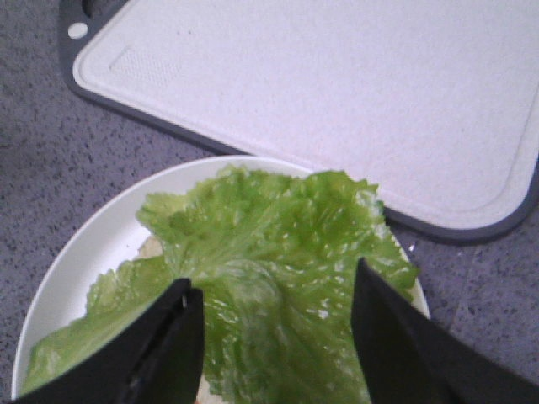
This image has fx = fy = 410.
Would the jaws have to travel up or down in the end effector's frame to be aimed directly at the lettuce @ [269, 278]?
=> down
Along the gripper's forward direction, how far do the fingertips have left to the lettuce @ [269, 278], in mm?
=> 48 millimetres
